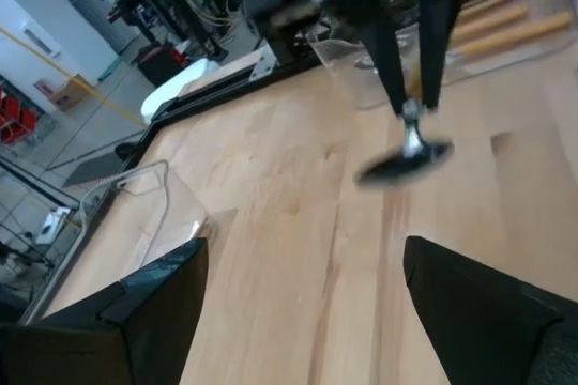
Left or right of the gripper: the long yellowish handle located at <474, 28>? Right
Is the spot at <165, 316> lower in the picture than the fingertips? Yes
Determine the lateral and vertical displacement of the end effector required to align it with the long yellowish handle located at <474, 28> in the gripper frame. 22.8 centimeters right, 10.4 centimeters up
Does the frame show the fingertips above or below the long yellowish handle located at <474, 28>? Below
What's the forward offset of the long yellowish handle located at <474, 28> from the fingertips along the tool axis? ~34.8 centimeters
